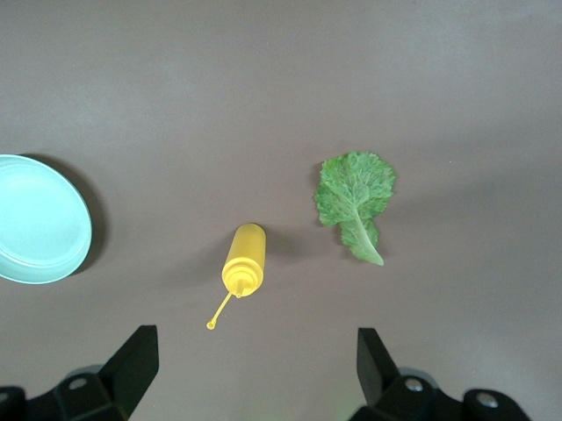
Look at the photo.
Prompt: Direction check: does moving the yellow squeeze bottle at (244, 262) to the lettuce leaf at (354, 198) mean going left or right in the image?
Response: right

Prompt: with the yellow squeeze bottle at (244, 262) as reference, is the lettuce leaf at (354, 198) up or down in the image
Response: up

